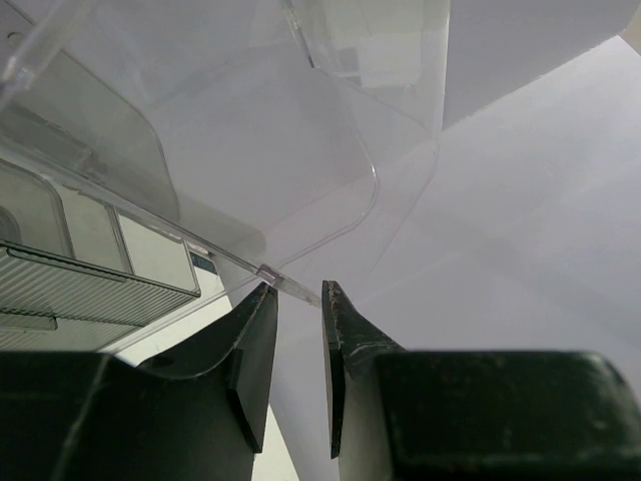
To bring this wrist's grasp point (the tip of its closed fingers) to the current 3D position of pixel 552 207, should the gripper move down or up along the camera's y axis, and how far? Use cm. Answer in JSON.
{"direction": "up", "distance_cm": 8.4}

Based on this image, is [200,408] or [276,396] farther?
[276,396]

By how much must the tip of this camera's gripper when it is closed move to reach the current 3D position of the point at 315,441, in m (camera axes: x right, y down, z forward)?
(0.011, 0.347, 0.573)

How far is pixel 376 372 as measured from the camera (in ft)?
0.134

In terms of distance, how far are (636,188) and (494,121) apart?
274 mm

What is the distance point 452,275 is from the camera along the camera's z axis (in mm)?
738

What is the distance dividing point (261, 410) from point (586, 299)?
72.5 centimetres

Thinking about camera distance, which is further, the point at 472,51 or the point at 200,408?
the point at 472,51

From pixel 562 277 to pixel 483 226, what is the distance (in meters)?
0.157

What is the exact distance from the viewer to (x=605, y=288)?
657mm

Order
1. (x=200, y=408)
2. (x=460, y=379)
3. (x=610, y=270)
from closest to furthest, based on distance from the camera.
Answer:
(x=460, y=379)
(x=200, y=408)
(x=610, y=270)

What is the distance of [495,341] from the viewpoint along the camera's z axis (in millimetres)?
685

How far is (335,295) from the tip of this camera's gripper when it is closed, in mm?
28

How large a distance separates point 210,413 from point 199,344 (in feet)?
0.073

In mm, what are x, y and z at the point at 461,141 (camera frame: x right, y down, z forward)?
(303, -209, 800)

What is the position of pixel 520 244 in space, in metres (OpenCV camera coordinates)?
(0.380, -0.001, 0.716)

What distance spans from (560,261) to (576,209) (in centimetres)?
10.1

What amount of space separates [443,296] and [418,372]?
741mm

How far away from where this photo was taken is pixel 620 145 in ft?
2.348

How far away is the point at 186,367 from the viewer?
69 mm

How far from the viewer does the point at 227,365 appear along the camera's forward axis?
0.078m

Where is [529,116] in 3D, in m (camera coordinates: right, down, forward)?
(0.431, -0.254, 0.775)

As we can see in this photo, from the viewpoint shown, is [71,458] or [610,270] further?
[610,270]

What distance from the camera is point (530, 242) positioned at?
2.338 feet

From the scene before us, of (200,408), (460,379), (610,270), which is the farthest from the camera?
(610,270)

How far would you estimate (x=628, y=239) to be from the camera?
668mm

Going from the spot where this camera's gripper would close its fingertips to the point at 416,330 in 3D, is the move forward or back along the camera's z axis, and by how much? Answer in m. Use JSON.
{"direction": "forward", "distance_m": 0.580}
